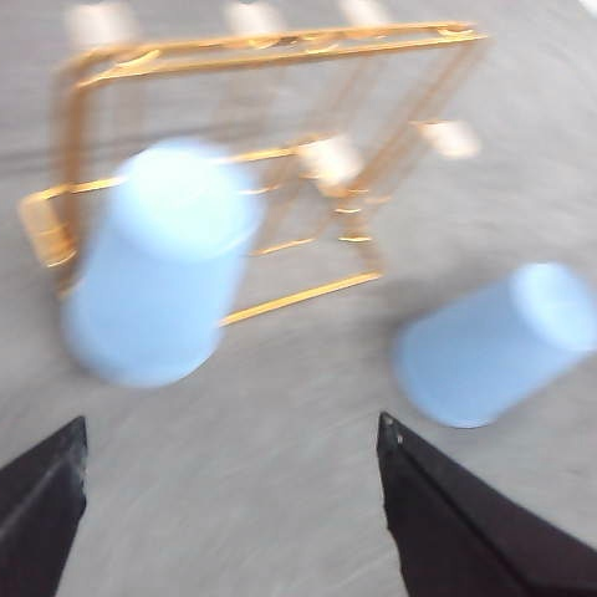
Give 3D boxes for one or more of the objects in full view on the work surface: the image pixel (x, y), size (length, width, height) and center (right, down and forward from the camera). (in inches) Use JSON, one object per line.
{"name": "blue cup", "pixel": [163, 263], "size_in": [2.7, 2.6, 6.0], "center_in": [-2.9, 0.1, 10.9]}

